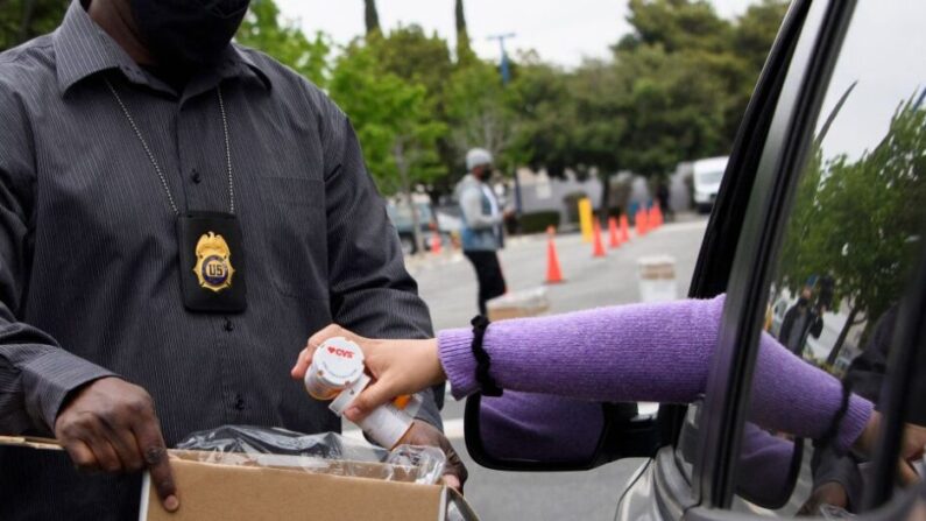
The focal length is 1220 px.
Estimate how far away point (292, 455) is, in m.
1.75
